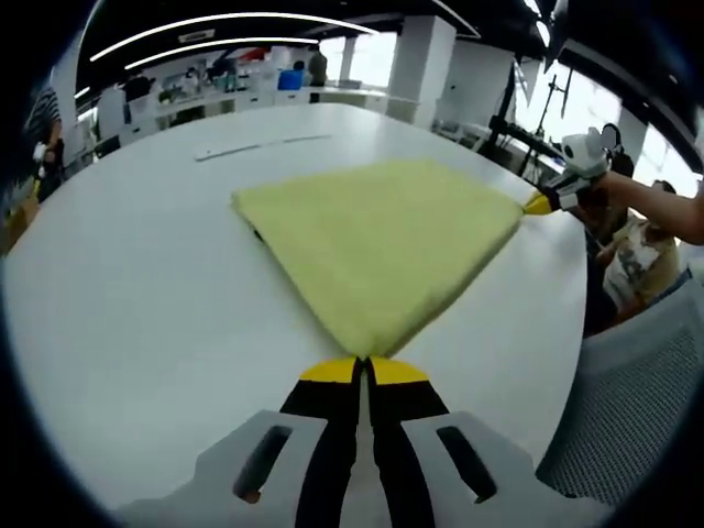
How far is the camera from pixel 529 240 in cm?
27.5

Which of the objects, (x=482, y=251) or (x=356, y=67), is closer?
(x=482, y=251)

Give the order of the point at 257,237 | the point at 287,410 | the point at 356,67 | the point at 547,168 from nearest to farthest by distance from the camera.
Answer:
1. the point at 287,410
2. the point at 257,237
3. the point at 547,168
4. the point at 356,67

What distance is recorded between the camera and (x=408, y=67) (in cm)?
316.7

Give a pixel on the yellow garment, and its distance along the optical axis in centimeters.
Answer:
(380, 235), 21.4 centimeters

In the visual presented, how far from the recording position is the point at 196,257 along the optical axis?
16.4 centimetres

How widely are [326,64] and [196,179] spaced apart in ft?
15.558

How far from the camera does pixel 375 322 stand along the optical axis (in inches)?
5.70

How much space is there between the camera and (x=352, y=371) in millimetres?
94

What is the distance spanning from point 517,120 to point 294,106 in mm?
874

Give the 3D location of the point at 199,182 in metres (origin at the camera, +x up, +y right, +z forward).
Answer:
(0.110, -0.231, 0.260)

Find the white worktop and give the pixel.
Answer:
(132, 286)

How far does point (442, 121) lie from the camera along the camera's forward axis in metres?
2.820

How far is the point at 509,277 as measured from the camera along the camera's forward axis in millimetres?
206

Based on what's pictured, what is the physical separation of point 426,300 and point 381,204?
133 millimetres

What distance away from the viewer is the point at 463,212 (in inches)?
11.05

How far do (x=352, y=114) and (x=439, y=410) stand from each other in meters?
0.899

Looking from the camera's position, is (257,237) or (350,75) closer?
(257,237)

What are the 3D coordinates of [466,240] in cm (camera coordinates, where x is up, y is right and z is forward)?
(2.1, 11.4, 23.7)
